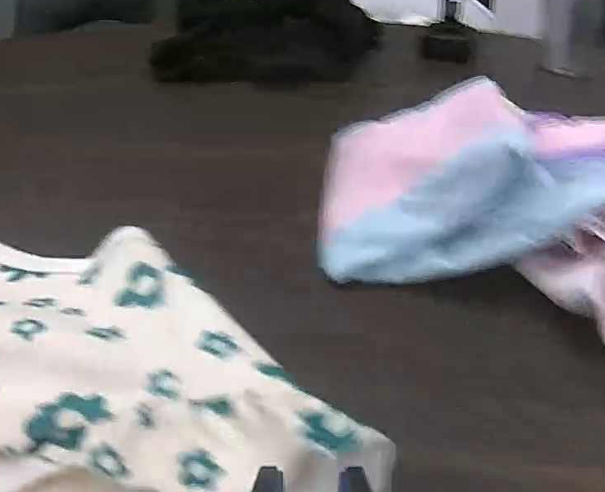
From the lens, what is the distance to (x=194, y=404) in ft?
0.665

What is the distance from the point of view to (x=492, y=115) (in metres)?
0.289

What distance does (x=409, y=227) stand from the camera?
262 mm

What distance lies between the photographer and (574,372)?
0.216 metres

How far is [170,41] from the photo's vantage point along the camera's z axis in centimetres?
57.6

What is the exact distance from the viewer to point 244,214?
1.086 ft

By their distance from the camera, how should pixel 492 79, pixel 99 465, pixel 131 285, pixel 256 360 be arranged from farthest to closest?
pixel 492 79 > pixel 131 285 > pixel 256 360 > pixel 99 465

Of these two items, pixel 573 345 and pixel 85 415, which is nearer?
pixel 85 415

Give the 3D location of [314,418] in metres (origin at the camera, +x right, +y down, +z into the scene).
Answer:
(0.004, 0.054, 0.190)

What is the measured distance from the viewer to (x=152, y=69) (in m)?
0.581

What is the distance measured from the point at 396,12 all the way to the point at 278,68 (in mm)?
566

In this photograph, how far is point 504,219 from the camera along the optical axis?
0.250 m

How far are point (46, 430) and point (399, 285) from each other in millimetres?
157

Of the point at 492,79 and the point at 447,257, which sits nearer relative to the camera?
the point at 447,257

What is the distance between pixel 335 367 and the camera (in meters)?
0.225

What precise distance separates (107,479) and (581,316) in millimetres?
198

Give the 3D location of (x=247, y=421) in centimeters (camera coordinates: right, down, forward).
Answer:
(-1.8, 5.6, 19.4)

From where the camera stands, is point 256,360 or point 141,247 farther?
point 141,247

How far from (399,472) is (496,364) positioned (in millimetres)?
65

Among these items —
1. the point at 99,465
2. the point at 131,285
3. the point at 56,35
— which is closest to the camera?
the point at 99,465

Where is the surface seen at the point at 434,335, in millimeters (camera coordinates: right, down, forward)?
(52, 35, 239)

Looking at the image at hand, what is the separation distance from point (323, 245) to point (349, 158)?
0.249 feet

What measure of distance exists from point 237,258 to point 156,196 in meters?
0.091
